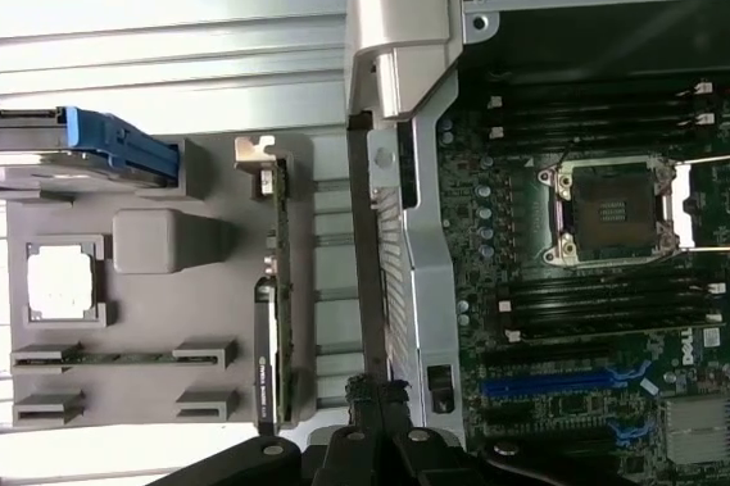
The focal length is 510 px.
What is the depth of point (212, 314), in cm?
36.5
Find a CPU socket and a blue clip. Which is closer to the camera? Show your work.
CPU socket: at (611, 204), depth ≈ 35.0 cm
Blue clip: at (95, 132), depth ≈ 21.0 cm
Compare the depths: 21.0 < 35.0
Answer: blue clip
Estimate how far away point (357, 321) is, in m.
0.371
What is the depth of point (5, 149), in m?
0.211
